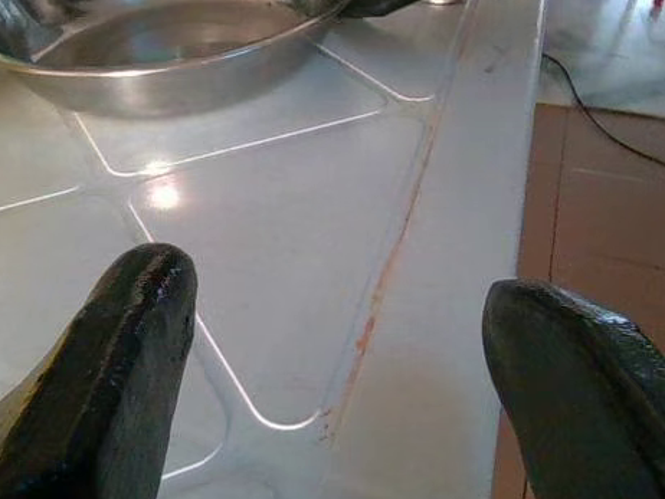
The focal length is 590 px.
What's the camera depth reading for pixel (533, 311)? 8.8 cm
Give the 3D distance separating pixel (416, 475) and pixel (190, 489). 4.7 cm
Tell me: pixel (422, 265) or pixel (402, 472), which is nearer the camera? Pixel (402, 472)
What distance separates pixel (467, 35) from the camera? 27.5 cm
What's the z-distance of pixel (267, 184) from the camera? 19.9 cm
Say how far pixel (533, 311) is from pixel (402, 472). 5.3 cm
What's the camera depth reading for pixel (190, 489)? 12.1 cm
